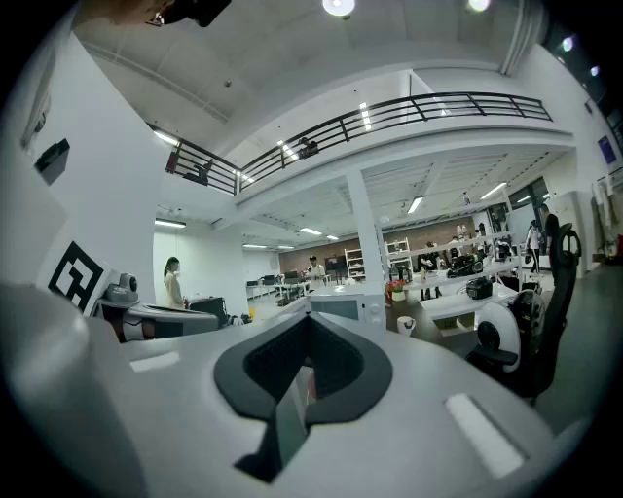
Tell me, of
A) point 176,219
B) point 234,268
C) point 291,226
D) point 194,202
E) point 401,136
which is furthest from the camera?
point 291,226

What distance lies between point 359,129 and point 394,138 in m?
0.834

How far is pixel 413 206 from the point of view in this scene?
3036mm

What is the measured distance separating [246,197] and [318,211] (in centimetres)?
186.9

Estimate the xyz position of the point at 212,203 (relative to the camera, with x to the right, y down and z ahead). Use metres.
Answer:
(-1.876, -0.803, 2.488)

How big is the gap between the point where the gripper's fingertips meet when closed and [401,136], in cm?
227.6

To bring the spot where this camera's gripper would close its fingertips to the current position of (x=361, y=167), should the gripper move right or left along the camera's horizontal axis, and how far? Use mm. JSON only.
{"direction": "right", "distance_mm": 685}

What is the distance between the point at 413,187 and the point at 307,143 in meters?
2.493

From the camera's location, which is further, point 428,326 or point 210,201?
point 210,201

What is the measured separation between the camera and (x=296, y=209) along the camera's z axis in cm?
348.8

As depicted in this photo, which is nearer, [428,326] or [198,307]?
[428,326]

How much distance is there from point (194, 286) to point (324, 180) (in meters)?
3.553

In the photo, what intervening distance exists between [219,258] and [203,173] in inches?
84.42

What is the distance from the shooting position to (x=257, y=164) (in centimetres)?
299.3

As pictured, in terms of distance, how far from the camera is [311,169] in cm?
208.4

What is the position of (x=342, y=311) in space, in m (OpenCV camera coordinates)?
(0.177, 0.368, 0.766)

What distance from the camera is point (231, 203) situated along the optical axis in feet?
9.296

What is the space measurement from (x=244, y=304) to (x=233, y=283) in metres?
0.739

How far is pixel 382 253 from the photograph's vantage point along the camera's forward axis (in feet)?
5.545

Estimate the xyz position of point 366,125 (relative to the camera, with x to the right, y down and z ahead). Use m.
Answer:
(0.939, -1.993, 1.973)

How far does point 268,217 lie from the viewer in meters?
3.731

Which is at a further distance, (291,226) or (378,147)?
(291,226)

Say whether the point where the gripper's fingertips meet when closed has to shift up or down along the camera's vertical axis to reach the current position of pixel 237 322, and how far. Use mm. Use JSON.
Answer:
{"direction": "down", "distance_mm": 1765}

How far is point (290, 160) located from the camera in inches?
101.42

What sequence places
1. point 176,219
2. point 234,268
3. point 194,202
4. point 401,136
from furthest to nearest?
point 234,268
point 176,219
point 194,202
point 401,136

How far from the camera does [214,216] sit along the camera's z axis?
10.335 ft

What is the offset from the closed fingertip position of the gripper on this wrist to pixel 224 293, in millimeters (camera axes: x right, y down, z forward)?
(-2260, 1217, 3378)
